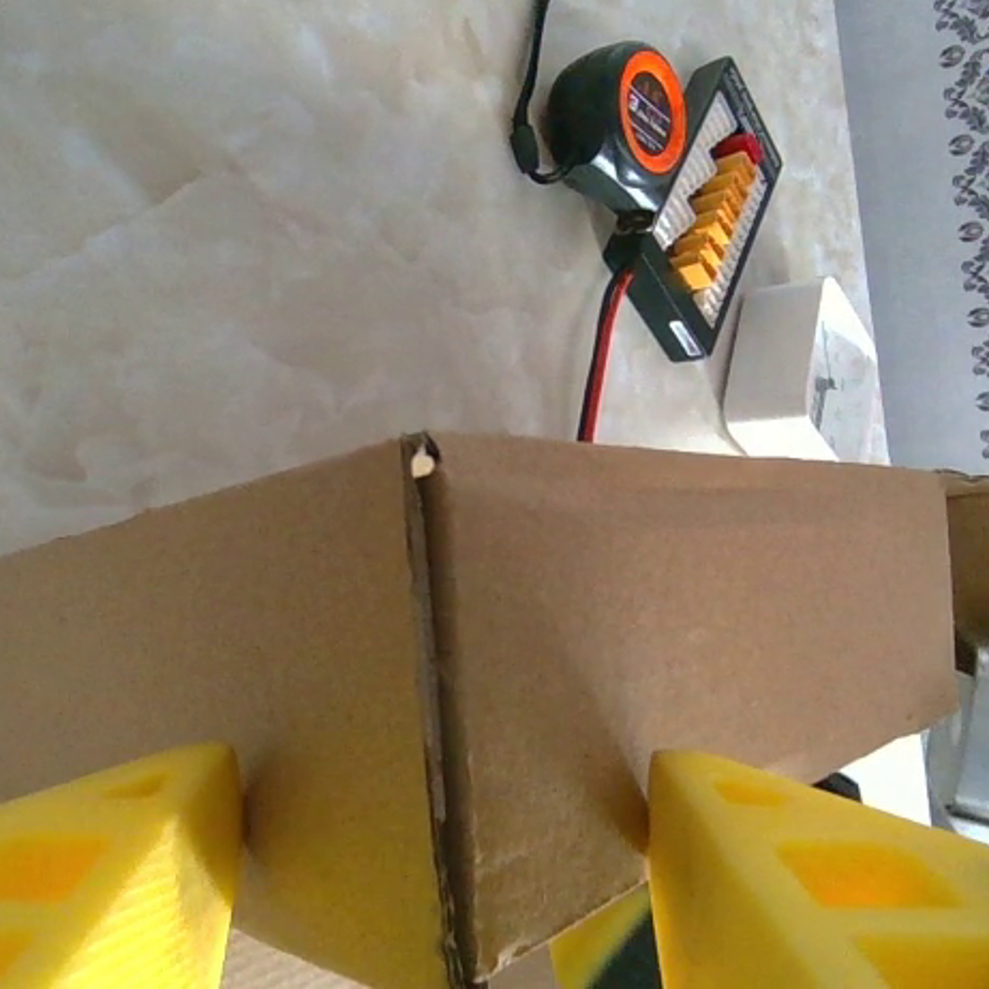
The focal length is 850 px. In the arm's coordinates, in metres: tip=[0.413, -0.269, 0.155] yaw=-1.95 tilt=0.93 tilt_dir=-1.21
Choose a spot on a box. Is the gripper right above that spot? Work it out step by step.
Box: at (619, 604)
Going straight down, the gripper lands at: (440, 789)
Gap right in the picture ~ 0.013 m
Gap up in the picture ~ 0.021 m
Picture right, in the arm's axes = (cos(yaw), sin(yaw)) = (cos(-1.95), sin(-1.95)) = (-0.370, -0.929)
Picture up, in the arm's axes = (-sin(yaw), cos(yaw)) = (0.929, -0.370)
Move = gap right * picture right + gap up * picture up = 0.013 * (-0.370, -0.929) + 0.021 * (0.929, -0.370) = (0.015, -0.020) m
Goal = tip + move = (0.413, -0.269) + (0.015, -0.020) = (0.428, -0.289) m
Distance to move = sqrt(0.015**2 + (-0.020)**2) = 0.025 m
Lined up (within 0.02 m)? 0.025 >= 0.02, so no
